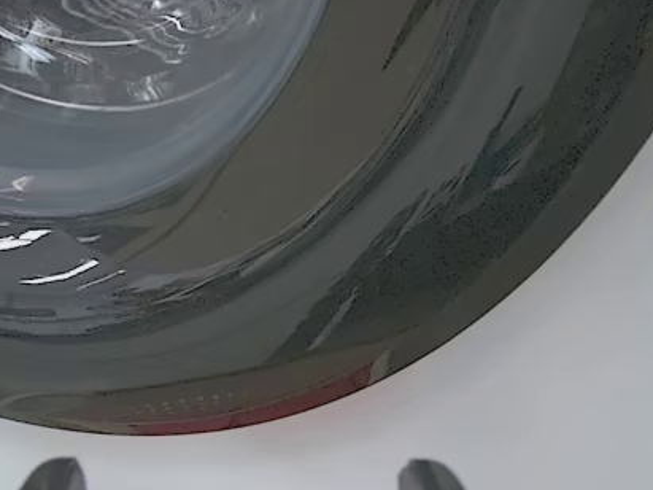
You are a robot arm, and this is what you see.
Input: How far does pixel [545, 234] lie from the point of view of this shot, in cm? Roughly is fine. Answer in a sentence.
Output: Pixel [545, 234] has a depth from the camera of 27 cm.
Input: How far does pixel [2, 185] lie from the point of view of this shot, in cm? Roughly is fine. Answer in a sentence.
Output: Pixel [2, 185] has a depth from the camera of 34 cm.
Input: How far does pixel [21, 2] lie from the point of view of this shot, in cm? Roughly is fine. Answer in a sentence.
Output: Pixel [21, 2] has a depth from the camera of 33 cm.
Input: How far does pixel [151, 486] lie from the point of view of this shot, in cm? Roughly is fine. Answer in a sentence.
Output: Pixel [151, 486] has a depth from the camera of 45 cm.
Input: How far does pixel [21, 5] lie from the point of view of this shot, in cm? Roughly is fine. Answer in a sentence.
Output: Pixel [21, 5] has a depth from the camera of 33 cm.
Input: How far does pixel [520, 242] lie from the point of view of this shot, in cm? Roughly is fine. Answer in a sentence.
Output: Pixel [520, 242] has a depth from the camera of 27 cm.
